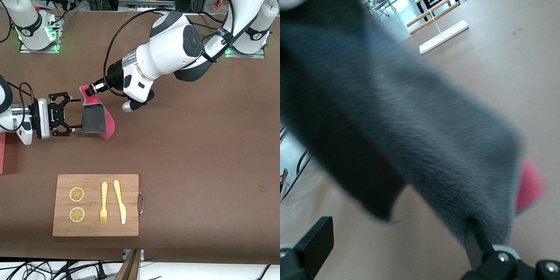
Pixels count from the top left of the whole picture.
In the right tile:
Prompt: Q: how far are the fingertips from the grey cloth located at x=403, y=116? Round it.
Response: about 8 centimetres

